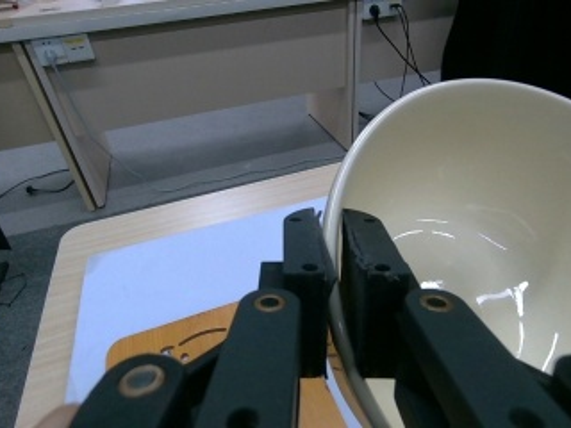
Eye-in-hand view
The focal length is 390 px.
Guess how far the bowl located at (529, 222) is from the lens. In cm, please. 16
Guess how far the wooden coaster located at (190, 345) is from the lens. In cm, please. 29
Guess how far the spot at (548, 209) is from the lens. In cm, please. 15
